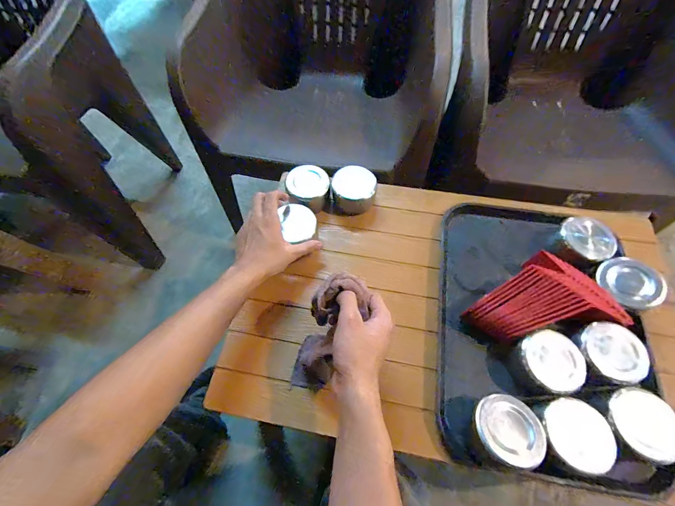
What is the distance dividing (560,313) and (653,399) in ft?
0.451

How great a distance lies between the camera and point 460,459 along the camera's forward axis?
40.3cm

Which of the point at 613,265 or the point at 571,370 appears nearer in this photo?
the point at 571,370

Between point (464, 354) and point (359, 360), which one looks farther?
point (464, 354)

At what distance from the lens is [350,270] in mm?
537

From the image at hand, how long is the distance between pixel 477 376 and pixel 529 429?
83 millimetres

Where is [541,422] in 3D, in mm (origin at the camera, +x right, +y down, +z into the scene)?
(248, 206, 376)

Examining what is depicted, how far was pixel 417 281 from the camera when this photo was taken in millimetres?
520

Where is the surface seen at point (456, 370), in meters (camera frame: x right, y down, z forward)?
(0.169, 0.168, 0.440)

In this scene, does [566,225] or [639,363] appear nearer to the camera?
[639,363]

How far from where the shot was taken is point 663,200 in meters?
0.640

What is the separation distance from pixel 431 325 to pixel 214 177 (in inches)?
25.28

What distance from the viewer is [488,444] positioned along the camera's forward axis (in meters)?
0.362

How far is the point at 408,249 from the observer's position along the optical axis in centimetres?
56.0

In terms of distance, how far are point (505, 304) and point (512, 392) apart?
115mm

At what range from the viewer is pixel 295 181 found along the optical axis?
0.560 metres

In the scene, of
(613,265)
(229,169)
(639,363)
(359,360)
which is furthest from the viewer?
(229,169)

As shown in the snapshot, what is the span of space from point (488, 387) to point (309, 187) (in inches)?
16.64

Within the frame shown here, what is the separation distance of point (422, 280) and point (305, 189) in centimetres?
26.2

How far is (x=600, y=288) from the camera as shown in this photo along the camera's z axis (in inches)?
17.70

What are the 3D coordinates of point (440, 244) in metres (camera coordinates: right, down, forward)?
(0.180, -0.015, 0.540)

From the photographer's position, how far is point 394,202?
1.960ft

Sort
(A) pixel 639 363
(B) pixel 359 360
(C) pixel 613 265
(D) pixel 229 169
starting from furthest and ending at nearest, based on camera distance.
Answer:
(D) pixel 229 169 → (C) pixel 613 265 → (A) pixel 639 363 → (B) pixel 359 360
